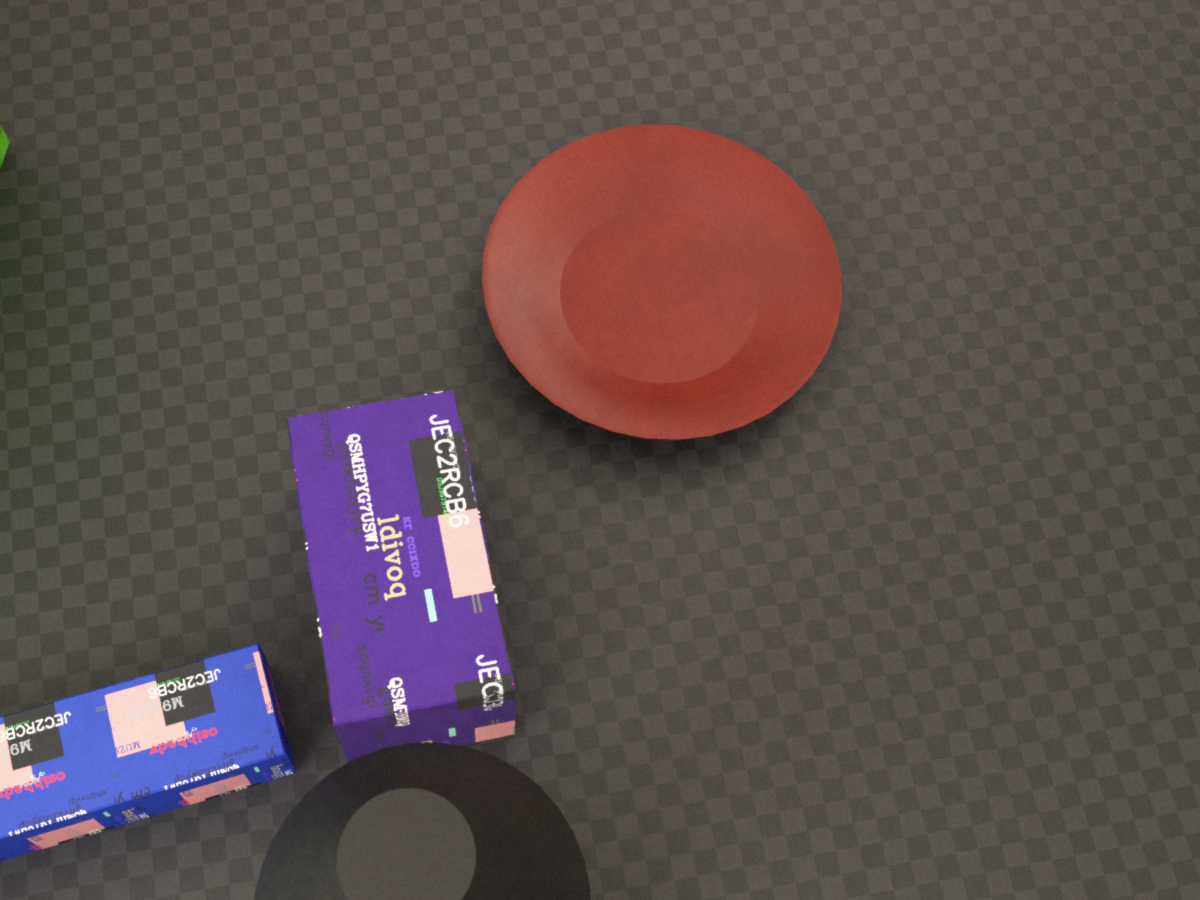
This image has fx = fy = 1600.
Prompt: Tell me how far into the scene the point at (789, 190) sits, measured from the camera. Measure in inches.
Response: 30.1 inches

Prompt: Estimate how far from the lens the plate at (661, 281) is. Measure in inches.
Response: 30.0 inches

Prompt: Do you think the box at (401, 575) or the point at (422, 838) is closer to the camera?
Response: The point at (422, 838)

Prompt: how far away is the point at (618, 47) from the camera in this shot
Measure in inches.
Response: 32.3 inches

Prompt: Estimate depth: the point at (923, 368). Measure in inches.
Response: 29.7 inches

